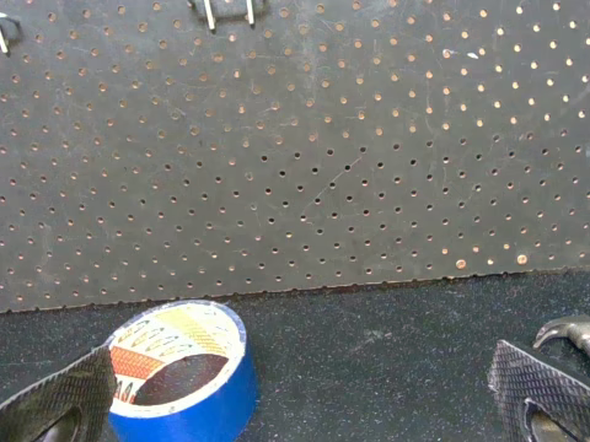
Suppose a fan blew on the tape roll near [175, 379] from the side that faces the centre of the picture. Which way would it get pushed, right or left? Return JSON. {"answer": "left"}
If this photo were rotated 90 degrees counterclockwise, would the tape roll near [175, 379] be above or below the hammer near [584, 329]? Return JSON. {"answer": "below"}
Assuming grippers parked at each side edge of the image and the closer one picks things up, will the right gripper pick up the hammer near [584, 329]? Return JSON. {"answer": "yes"}
